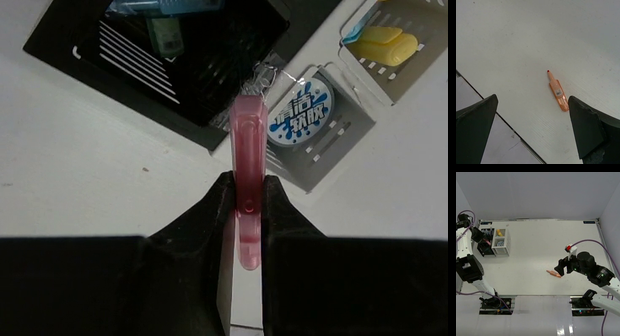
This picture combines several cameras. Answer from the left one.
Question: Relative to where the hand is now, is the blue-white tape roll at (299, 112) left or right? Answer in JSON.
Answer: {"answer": "right"}

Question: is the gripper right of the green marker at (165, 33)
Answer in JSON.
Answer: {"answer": true}

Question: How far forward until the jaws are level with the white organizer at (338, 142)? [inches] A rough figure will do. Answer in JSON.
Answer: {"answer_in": 3}

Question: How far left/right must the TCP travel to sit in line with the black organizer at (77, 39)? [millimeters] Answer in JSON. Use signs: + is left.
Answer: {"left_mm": 75}

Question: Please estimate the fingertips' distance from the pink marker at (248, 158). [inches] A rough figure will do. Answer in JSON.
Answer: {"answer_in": 1}

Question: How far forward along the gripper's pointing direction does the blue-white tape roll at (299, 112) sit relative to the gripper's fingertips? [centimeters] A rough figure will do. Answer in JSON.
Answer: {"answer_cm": 10}

